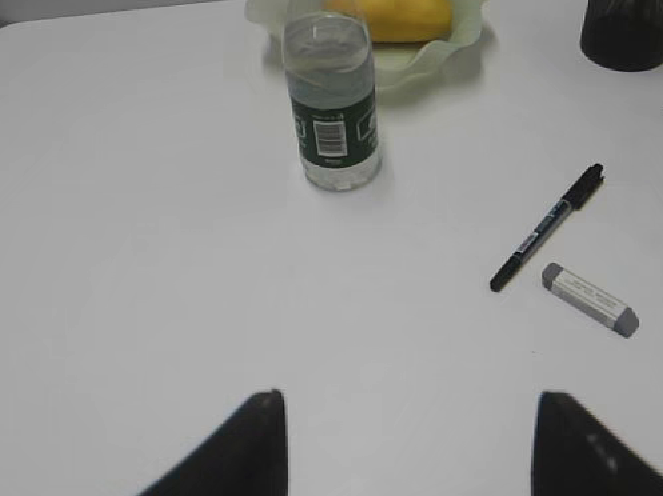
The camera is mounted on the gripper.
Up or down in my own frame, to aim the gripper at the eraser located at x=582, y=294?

down

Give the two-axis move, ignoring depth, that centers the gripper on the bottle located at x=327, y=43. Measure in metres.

0.046 left / 0.052 up

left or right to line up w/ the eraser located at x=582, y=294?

right

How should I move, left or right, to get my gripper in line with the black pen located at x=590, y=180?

right

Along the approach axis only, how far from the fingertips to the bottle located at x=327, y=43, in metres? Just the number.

0.326

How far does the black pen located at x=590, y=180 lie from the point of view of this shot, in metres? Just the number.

0.478

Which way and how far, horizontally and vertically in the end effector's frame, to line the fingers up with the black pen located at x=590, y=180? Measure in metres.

0.138 right / 0.044 down

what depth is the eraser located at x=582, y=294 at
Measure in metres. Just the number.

0.413

